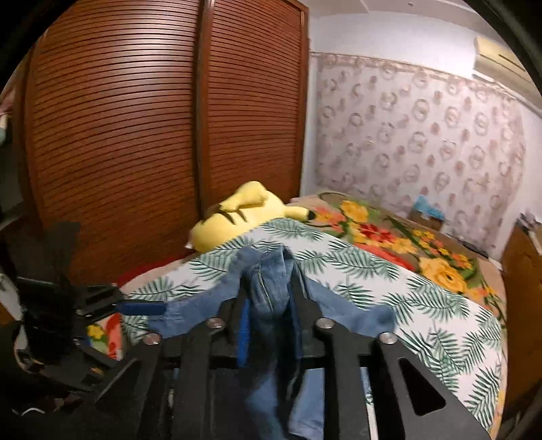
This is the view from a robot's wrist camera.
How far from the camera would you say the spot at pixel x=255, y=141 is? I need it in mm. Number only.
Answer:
1086
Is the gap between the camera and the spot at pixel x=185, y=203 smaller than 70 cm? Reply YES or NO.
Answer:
NO
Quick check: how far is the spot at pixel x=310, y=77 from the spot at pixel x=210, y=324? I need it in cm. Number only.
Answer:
246.2
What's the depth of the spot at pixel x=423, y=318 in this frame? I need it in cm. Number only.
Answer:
29.3
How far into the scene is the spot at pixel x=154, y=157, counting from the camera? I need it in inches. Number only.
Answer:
29.5
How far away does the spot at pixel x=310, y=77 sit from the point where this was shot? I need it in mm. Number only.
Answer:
1805
